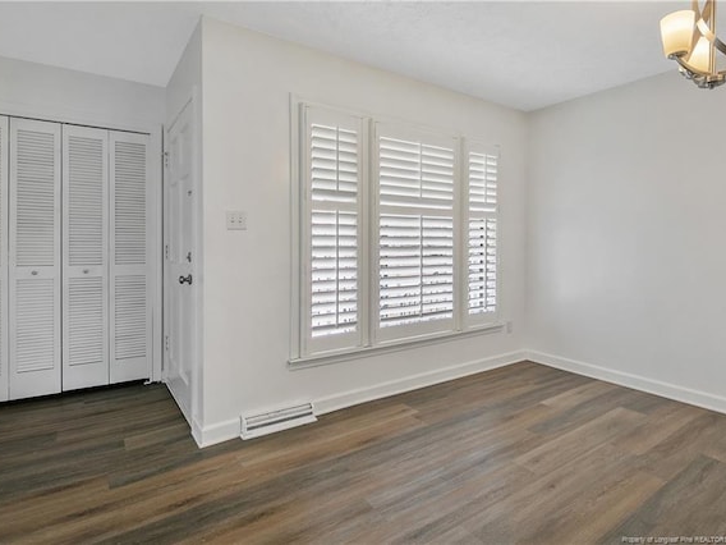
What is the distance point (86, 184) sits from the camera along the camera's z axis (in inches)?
124

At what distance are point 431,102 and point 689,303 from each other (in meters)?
2.49

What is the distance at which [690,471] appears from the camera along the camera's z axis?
2.17 meters

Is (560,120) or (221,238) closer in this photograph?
(221,238)

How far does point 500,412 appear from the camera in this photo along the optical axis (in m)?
2.90

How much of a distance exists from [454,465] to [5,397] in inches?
125

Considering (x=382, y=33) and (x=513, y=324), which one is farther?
(x=513, y=324)

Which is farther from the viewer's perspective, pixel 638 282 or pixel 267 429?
pixel 638 282

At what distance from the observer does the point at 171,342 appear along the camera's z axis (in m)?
3.23

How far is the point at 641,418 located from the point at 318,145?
2.85 m

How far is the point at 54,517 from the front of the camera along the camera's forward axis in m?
1.71

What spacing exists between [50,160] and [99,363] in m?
1.61

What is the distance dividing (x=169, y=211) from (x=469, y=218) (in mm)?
2554

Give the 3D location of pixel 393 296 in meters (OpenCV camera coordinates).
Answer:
(0.23, 0.18, 3.16)

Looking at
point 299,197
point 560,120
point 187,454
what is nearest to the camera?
point 187,454

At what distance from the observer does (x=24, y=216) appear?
293cm

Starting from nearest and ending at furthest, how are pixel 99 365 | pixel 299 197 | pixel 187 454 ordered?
pixel 187 454
pixel 299 197
pixel 99 365

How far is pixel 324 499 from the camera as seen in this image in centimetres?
188

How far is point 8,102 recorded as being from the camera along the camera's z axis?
2839mm

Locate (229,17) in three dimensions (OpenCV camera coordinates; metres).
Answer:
(-0.78, -1.48, 2.35)

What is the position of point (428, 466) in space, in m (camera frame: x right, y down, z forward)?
(0.35, 1.03, 2.19)

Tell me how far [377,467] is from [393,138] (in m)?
2.25

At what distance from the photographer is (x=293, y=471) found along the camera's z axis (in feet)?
6.91
